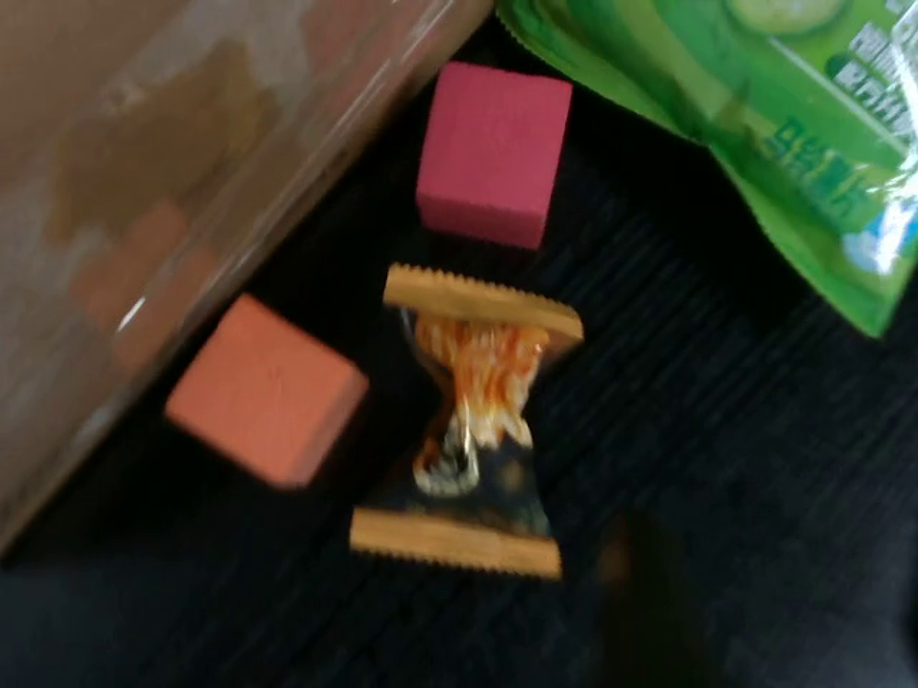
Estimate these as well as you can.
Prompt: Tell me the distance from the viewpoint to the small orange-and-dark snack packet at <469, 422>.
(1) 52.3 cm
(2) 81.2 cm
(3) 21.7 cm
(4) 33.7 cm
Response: 3

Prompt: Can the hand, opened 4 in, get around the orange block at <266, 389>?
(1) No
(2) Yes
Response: 2

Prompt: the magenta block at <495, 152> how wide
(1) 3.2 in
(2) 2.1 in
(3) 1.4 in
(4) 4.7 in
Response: 3

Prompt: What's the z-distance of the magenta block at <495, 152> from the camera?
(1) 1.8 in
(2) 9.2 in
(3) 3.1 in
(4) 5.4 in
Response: 2

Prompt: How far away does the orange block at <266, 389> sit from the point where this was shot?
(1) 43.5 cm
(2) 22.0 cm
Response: 2

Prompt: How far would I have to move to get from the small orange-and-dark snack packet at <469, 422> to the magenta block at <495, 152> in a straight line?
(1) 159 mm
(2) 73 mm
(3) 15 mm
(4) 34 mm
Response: 2

